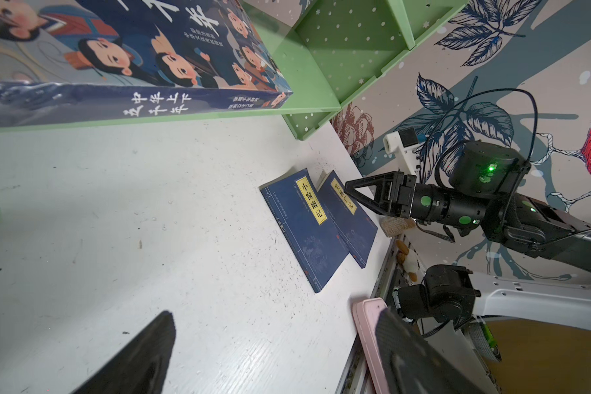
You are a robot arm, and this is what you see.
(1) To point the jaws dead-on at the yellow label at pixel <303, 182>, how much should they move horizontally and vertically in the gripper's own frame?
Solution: The gripper should go 0.063 meters right and 0.097 meters down.
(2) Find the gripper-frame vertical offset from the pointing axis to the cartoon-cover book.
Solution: 0.093 meters up in the wrist view.
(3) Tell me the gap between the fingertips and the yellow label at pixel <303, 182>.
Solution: approx 0.366 meters
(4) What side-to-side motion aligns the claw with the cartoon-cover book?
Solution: Around 0.095 meters left.
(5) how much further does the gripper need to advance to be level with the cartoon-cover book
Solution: The cartoon-cover book: 0.058 meters.
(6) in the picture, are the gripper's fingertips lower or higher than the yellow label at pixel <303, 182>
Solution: The gripper's fingertips are lower in the picture.
